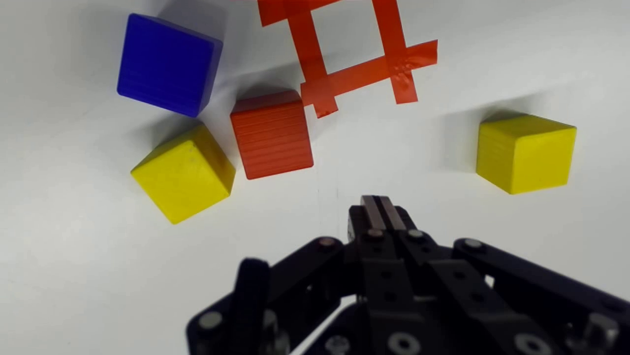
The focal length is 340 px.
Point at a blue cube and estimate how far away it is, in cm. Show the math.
Position in the image: (167, 65)
Endpoints: (153, 105), (179, 26)
Span in the image = sqrt((179 - 153)**2 + (105 - 26)**2) = 83 px
Real span ~ 5.1 cm
Distance = focal length * real span / span in the image = 340 * 5.1 / 83 = 20.9 cm
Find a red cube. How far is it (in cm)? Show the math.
Position in the image: (273, 140)
Endpoints: (236, 141), (307, 127)
Span in the image = sqrt((307 - 236)**2 + (141 - 127)**2) = 72 px
Real span ~ 4.9 cm
Distance = focal length * real span / span in the image = 340 * 4.9 / 72 = 23.1 cm
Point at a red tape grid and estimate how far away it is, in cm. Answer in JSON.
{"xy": [362, 75], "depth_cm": 27.2}
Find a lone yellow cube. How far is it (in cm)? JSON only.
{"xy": [527, 153], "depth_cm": 25.9}
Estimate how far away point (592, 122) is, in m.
0.312
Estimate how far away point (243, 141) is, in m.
0.230
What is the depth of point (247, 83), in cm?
26.4
